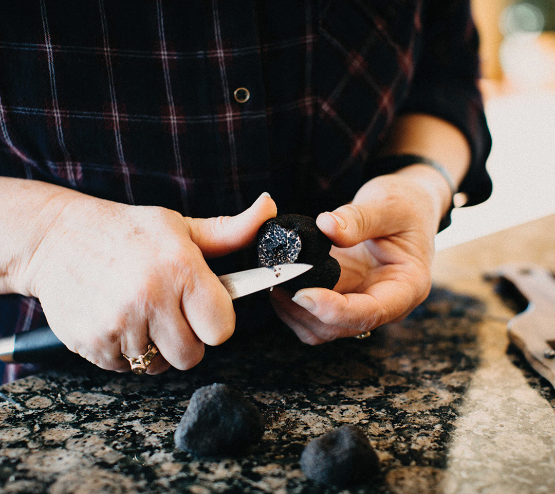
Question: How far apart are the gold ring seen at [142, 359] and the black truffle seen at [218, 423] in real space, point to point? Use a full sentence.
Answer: The Euclidean distance from the gold ring seen at [142, 359] to the black truffle seen at [218, 423] measures 2.5 inches.

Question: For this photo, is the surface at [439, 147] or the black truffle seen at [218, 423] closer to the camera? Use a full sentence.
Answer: Comparing the surface at [439, 147] and the black truffle seen at [218, 423], the smaller distance from the camera belongs to the black truffle seen at [218, 423].

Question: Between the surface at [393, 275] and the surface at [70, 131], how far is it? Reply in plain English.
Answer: Straight-line distance, the surface at [70, 131] to the surface at [393, 275]: 8.4 inches.

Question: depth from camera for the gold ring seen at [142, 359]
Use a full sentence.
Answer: The depth of the gold ring seen at [142, 359] is 12.7 inches.

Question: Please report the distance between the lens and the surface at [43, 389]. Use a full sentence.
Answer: Along the camera's viewing axis, the surface at [43, 389] is 13.3 inches out.

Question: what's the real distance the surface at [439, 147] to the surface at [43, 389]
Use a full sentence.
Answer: As the crow flies, the surface at [439, 147] to the surface at [43, 389] is 13.1 inches.

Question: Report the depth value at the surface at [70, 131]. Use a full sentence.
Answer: Relative to the camera, the surface at [70, 131] sits at a depth of 13.8 inches.

